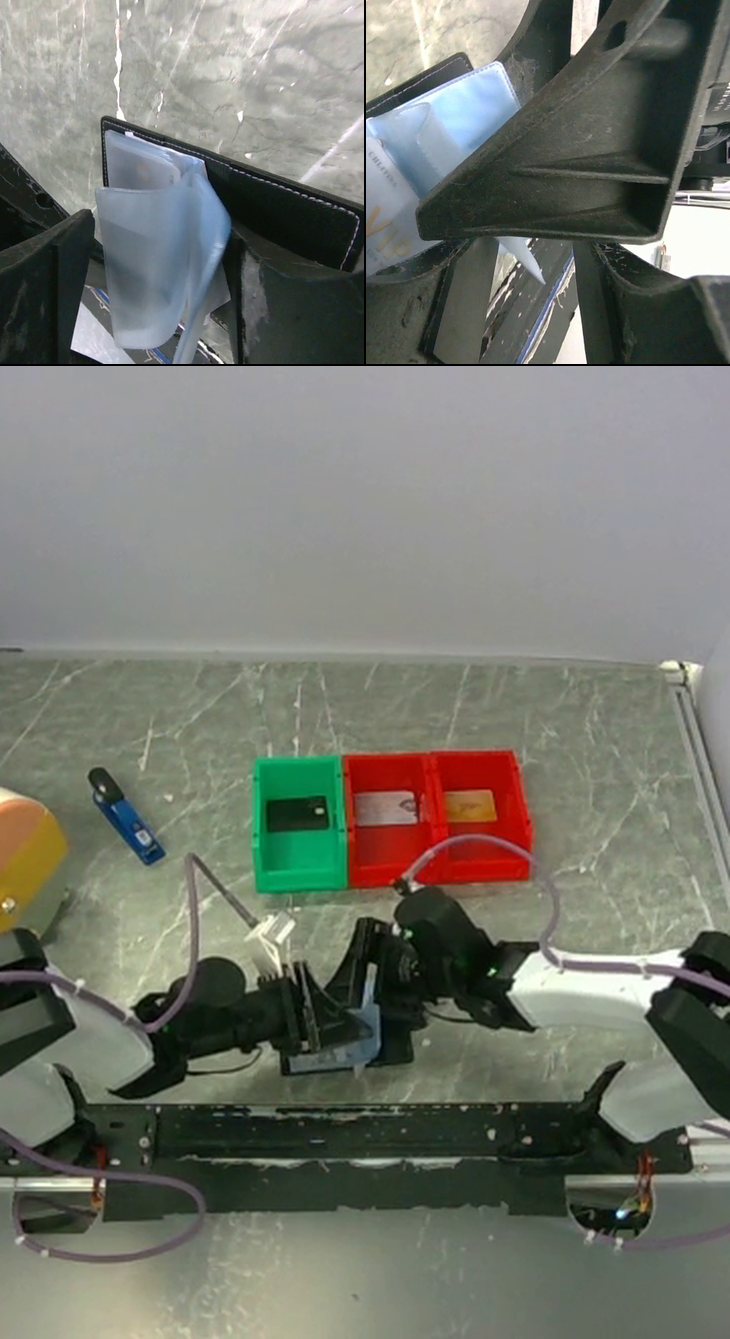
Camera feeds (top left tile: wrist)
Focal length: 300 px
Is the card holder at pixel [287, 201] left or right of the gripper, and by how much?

right by 54 millimeters

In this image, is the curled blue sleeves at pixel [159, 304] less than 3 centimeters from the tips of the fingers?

no

